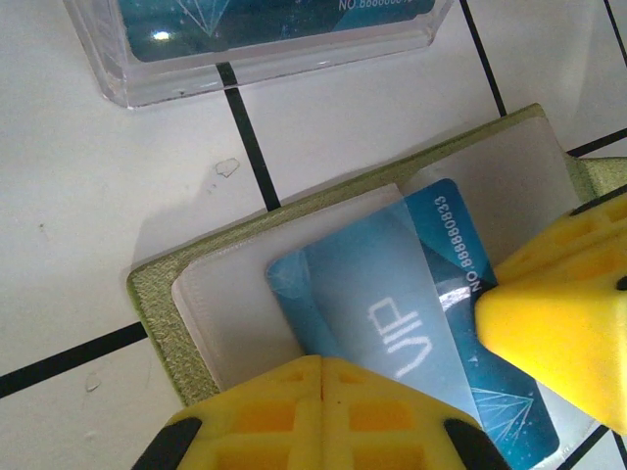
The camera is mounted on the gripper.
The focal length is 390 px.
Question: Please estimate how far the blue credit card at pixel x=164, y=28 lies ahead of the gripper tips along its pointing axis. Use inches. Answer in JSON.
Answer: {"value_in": 1}

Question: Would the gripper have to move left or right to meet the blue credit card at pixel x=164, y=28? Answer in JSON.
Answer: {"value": "left"}

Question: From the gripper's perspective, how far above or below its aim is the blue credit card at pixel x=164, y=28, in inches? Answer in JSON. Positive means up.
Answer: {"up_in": 3}

